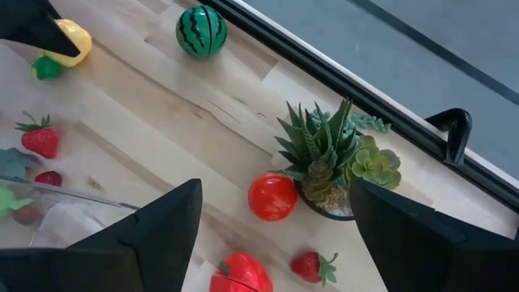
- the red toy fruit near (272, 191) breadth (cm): 5
